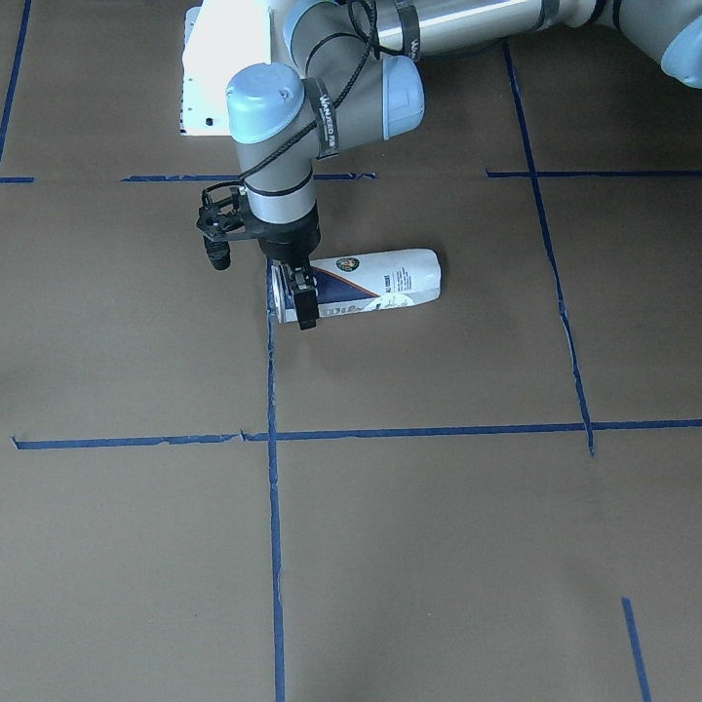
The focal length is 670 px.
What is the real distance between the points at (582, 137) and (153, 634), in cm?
93.7
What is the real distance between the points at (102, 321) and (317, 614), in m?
0.459
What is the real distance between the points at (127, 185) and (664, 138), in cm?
83.4
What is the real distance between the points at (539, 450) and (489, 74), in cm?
63.2
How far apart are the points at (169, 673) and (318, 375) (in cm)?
38.4
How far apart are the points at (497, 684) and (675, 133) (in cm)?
87.0
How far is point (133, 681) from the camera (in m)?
0.721
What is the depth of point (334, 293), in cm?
84.9
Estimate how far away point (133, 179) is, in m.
0.980
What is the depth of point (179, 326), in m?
0.887
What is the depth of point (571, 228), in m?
0.981
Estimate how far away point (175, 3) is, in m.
1.129
